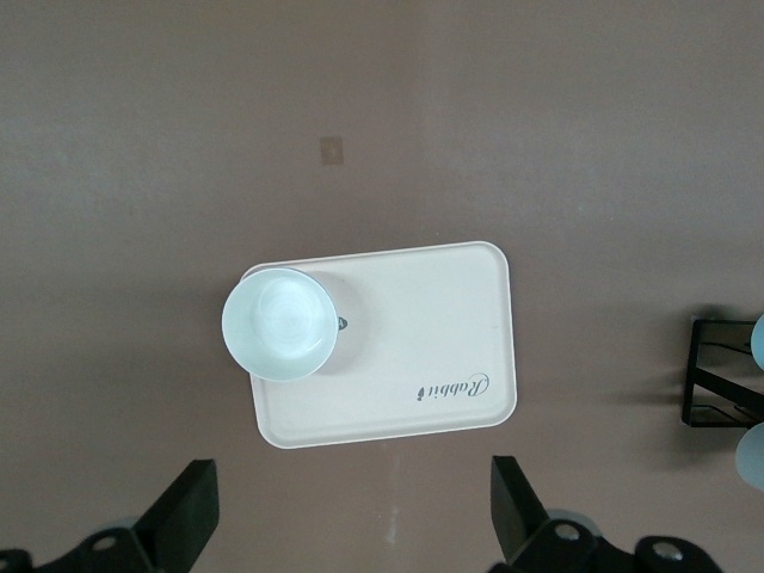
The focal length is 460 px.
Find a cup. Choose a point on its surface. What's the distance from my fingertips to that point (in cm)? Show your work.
Where the fingertips would meet: pixel (356, 466), depth ≈ 16.4 cm
Cup: pixel (282, 322), depth ≈ 51.5 cm
Ahead = object depth - fingertip depth = 51.5 - 16.4 = 35.1 cm
Right of the fingertips ≈ -10.5 cm
Down from the fingertips ≈ -2.8 cm
Total distance = sqrt(ahead^2 + right^2 + down^2) = sqrt(35.1^2 + (-10.5)^2 + (-2.8)^2) = 36.7 cm
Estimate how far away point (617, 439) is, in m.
0.561
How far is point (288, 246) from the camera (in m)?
0.520
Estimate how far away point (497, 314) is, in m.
0.533
